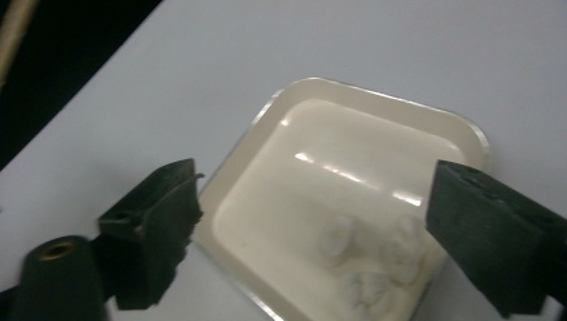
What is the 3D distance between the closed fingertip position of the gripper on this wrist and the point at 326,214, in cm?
8.1

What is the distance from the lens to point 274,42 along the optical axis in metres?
0.30

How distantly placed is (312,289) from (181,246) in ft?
0.36

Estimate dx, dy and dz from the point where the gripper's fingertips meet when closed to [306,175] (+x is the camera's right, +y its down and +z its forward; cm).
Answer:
(0.8, 0.4, 9.3)

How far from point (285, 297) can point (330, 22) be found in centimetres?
24.6

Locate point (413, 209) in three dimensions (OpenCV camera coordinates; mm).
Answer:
(76, 28, 168)

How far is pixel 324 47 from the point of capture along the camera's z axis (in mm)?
267

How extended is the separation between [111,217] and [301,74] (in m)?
0.22

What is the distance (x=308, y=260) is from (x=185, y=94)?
0.22 meters

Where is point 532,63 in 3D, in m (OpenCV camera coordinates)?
(0.162, -0.063, 0.187)

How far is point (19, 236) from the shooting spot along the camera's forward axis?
29.0 centimetres

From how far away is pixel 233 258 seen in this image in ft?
0.62

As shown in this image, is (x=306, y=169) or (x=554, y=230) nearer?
(x=554, y=230)

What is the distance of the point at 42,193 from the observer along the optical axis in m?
0.31

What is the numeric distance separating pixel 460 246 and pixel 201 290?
16.3cm

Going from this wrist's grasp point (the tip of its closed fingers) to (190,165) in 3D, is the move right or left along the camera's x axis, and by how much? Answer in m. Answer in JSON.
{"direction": "left", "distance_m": 0.038}

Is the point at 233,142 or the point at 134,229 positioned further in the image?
the point at 233,142

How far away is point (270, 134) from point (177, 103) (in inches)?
5.15

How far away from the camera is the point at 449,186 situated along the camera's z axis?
0.09 metres

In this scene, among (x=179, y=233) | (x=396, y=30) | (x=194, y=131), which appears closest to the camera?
(x=179, y=233)

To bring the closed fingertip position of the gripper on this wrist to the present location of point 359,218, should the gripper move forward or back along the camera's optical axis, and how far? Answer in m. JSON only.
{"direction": "forward", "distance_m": 0.065}

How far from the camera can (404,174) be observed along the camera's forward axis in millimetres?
180

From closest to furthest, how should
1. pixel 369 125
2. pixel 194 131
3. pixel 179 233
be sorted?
pixel 179 233 → pixel 369 125 → pixel 194 131

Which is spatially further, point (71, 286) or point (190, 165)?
point (190, 165)

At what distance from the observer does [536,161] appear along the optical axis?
0.16m

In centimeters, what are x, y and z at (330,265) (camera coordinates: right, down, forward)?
(2.8, 6.1, 16.9)

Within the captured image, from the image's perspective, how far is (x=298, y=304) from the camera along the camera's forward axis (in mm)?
165
